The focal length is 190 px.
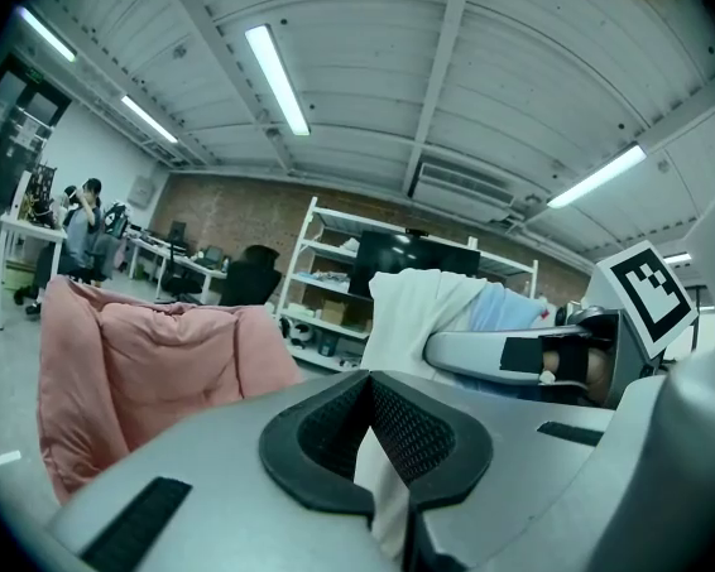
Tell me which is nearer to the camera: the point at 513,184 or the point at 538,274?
the point at 513,184

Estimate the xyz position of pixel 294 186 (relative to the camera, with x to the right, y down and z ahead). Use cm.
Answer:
(-107.3, -168.4, 294.1)

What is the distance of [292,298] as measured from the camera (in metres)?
2.725

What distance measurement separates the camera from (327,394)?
0.087 meters

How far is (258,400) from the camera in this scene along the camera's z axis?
85 mm

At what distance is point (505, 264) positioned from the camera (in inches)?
77.66

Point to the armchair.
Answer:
(132, 361)

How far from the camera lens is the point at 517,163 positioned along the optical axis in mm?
1539

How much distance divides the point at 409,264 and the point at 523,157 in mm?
1809

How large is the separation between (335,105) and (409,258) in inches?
73.88

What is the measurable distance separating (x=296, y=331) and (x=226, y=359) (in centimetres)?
193.4

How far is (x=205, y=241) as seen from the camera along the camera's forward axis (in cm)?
296.1

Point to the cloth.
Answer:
(385, 493)

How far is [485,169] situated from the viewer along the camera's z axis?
6.095ft

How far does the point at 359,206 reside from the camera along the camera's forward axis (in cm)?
282.3

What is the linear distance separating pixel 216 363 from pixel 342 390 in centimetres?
53.9

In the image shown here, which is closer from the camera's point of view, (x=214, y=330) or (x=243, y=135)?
(x=214, y=330)

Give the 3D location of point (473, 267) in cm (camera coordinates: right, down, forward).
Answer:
(111.0, -17.7, 166.0)

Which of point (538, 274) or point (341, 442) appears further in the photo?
point (538, 274)
